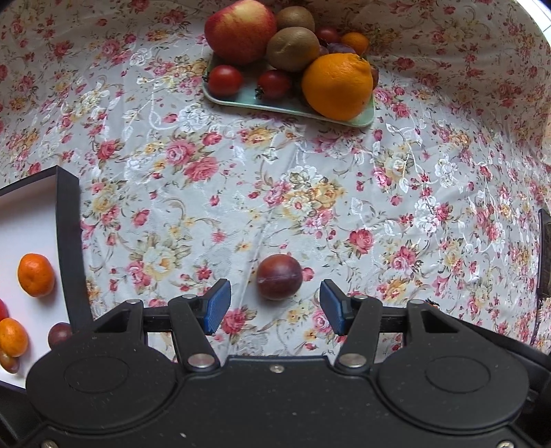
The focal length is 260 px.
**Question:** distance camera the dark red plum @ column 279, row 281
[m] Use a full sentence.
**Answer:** The range from the camera to the dark red plum @ column 279, row 281 is 0.186 m.

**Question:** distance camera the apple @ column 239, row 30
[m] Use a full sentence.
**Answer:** The range from the camera to the apple @ column 239, row 30 is 0.185 m.

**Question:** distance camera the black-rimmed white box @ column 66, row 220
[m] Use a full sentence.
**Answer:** The range from the camera to the black-rimmed white box @ column 66, row 220 is 0.165 m.

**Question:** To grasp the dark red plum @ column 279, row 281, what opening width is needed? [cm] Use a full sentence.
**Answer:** From the image, the width of the dark red plum @ column 279, row 281 is estimated at 3.5 cm.

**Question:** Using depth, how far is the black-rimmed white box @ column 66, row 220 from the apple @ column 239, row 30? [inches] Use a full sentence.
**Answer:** The estimated distance from the apple @ column 239, row 30 to the black-rimmed white box @ column 66, row 220 is 9.0 in.

